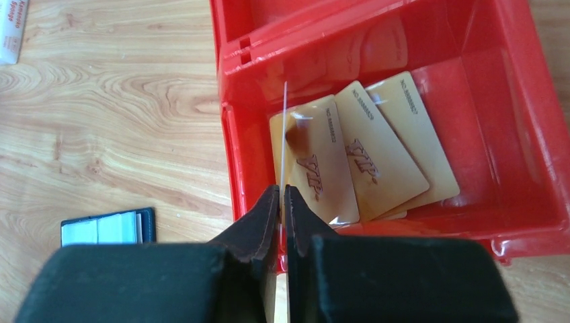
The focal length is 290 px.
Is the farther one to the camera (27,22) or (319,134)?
(27,22)

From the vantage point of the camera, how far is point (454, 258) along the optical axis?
0.033m

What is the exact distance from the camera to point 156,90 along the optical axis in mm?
308

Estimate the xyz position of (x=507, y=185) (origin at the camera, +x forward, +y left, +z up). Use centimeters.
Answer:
(15.7, -12.5, -1.4)

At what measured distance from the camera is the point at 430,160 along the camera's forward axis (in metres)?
0.176

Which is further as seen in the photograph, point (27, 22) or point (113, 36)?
point (27, 22)

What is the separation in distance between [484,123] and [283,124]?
0.127 m

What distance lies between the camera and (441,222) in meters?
0.157

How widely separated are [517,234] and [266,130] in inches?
6.28

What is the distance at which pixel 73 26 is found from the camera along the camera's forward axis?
0.396 metres

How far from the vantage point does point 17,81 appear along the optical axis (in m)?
0.452

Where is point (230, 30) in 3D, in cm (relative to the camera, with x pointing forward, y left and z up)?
(21.9, 3.9, 9.9)

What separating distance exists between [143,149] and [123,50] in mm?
131

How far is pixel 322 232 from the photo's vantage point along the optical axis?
87mm

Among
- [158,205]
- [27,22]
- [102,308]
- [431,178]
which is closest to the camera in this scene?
[102,308]

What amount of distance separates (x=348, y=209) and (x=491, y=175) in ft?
0.280

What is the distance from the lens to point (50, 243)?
1.204 feet
